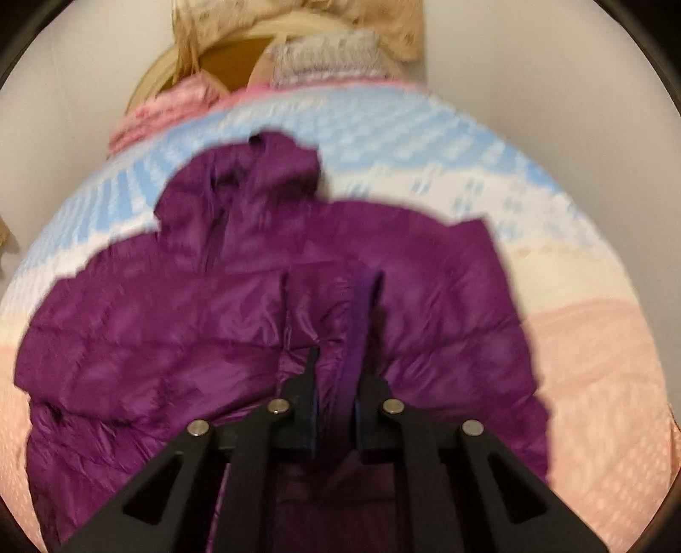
- is the spot at pixel <430, 265> further away than 5 inches from cam
= Yes
- Does the camera see the jacket near <170, 322> from a shorter distance than the spot at pixel <430, 375>?
= No
- Out of the spot at pixel <439, 118> and the spot at pixel <171, 236>, which is closer in?
= spot at pixel <171, 236>
- What's the camera depth reading for the spot at pixel <188, 233> in inches? Leave out the unit.
= 9.2
